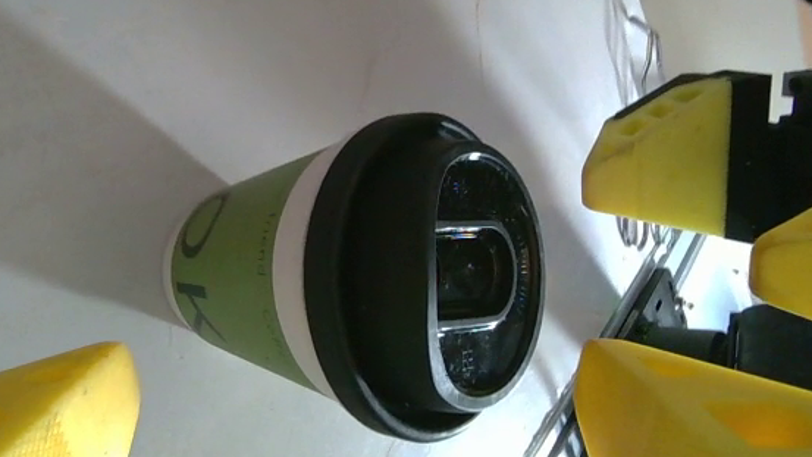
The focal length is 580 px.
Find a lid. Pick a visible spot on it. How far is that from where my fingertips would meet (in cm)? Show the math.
Where the fingertips would meet: pixel (355, 371), depth ≈ 9.4 cm
Lid: pixel (425, 274), depth ≈ 12.8 cm
Ahead = object depth - fingertip depth = 12.8 - 9.4 = 3.4 cm
Right of the fingertips ≈ 1.6 cm
Down from the fingertips ≈ -0.9 cm
Distance = √(ahead² + right² + down²) = √(3.4² + 1.6² + (-0.9)²) = 3.9 cm
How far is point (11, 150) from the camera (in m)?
0.198
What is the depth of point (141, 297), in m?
0.220
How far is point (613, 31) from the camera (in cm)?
54.0
